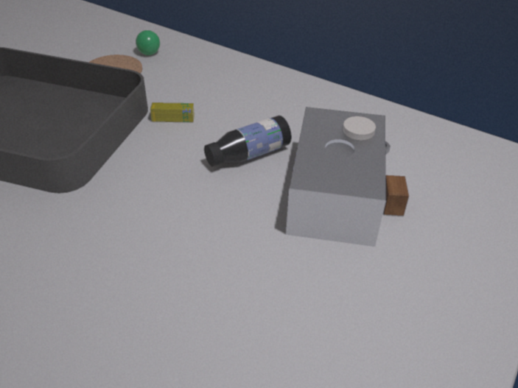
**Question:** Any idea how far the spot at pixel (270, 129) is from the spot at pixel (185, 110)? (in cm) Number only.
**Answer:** 14.5

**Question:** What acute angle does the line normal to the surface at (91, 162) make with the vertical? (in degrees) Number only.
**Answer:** 90

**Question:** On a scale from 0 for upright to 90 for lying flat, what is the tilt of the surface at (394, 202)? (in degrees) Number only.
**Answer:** 0

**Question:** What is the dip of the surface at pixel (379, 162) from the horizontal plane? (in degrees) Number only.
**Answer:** 0

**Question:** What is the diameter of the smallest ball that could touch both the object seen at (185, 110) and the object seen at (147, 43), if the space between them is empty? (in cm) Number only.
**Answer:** 18.1

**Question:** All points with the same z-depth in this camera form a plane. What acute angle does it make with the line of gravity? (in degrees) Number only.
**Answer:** 42

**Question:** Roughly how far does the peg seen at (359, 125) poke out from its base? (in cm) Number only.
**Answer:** 0.9

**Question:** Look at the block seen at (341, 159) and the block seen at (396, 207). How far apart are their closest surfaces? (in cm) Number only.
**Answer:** 0.7

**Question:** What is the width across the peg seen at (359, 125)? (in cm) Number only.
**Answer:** 3.9

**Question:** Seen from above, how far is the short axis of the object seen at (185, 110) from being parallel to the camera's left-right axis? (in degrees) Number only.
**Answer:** 89

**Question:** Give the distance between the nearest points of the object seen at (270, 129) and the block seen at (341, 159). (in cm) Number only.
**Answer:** 1.5

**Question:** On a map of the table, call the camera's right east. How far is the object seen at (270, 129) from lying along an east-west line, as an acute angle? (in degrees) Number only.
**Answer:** 31

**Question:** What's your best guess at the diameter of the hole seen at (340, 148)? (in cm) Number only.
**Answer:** 3.5

